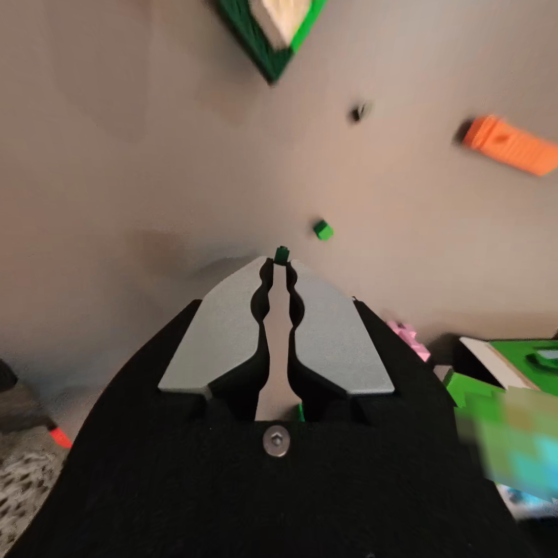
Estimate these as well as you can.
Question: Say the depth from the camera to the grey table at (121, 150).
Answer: approximately 151 mm

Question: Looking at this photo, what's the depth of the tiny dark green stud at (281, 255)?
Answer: approximately 140 mm

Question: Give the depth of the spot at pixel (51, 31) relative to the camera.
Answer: approximately 123 mm

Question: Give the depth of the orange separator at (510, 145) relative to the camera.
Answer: approximately 153 mm

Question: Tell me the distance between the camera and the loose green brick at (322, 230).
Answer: approximately 166 mm

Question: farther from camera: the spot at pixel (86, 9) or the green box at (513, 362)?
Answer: the green box at (513, 362)

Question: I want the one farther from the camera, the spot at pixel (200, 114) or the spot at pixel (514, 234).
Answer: the spot at pixel (514, 234)

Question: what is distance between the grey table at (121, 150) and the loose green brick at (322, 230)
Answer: approximately 142 mm

